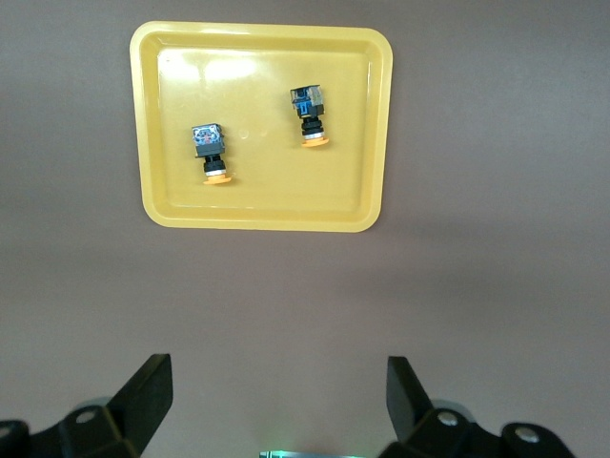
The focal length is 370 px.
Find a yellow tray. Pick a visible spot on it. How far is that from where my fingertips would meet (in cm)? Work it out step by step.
Where the fingertips would meet: pixel (283, 364), depth ≈ 16.4 cm
Yellow tray: pixel (152, 124), depth ≈ 49.9 cm
Forward = object depth − fingertip depth = 49.9 − 16.4 = 33.5 cm
Right of the fingertips ≈ -19.9 cm
Down from the fingertips ≈ -20.4 cm
Total distance = √(forward² + right² + down²) = √(33.5² + (-19.9)² + (-20.4)²) = 44.0 cm
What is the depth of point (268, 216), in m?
0.534
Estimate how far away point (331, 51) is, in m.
0.488
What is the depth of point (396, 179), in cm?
53.1
